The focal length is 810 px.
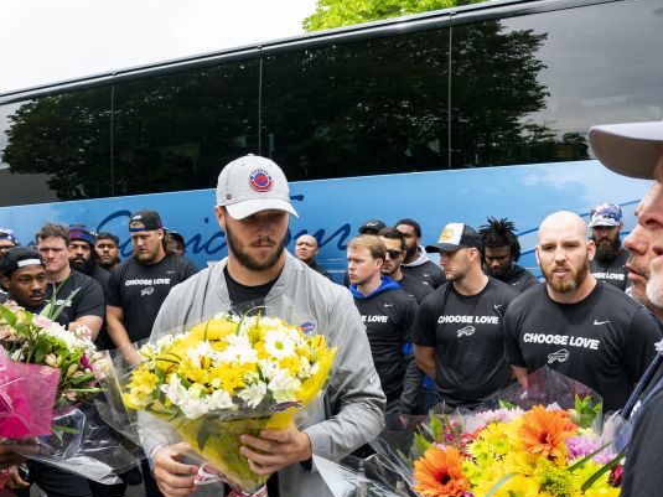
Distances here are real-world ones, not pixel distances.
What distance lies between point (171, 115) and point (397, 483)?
30.8 feet

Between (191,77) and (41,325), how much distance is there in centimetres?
838

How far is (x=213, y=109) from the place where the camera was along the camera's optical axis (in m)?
10.9

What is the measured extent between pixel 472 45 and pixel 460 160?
1.24 meters

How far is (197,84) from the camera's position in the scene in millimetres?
11009

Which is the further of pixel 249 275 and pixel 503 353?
pixel 503 353

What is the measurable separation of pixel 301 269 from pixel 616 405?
2281 millimetres

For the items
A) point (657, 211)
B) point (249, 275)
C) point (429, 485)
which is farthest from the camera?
point (249, 275)

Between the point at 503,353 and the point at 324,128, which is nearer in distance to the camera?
the point at 503,353

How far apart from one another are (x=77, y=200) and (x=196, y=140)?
2421 millimetres

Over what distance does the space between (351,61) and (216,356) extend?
25.1 ft

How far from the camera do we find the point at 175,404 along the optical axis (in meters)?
2.62

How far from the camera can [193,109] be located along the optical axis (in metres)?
11.1

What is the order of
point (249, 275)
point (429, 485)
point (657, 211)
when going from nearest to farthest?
1. point (657, 211)
2. point (429, 485)
3. point (249, 275)

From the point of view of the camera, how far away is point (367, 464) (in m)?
2.66

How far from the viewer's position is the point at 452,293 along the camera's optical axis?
243 inches

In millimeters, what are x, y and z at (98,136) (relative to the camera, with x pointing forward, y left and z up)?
(12025, 3334, 1578)

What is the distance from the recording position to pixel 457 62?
912 centimetres

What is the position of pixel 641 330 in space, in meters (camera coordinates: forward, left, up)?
(4.45, -1.74, -0.46)

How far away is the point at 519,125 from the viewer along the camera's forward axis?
874 centimetres

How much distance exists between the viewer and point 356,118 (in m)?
9.76

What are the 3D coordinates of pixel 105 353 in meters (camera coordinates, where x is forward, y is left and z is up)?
(3.32, 0.92, -0.43)
